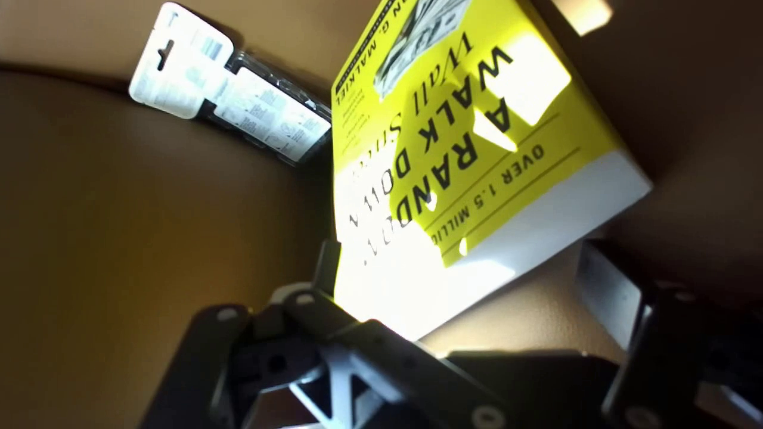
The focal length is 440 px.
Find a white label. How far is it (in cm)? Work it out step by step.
Pixel: (269, 115)
Edge pixels: (225, 88), (315, 142)
Size in the image = √((315 - 225)² + (142 - 88)²) = 105 px
Physical size ≈ 9.4 cm
Distance from the camera = focal length · physical size / size in the image = 440 · 9.4 / 105 = 39.4 cm
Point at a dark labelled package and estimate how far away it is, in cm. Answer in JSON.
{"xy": [199, 79], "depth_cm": 38.3}
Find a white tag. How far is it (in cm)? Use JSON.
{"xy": [173, 88], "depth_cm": 38.7}
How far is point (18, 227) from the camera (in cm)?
28.9
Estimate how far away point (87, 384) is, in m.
0.254
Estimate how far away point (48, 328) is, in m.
0.262
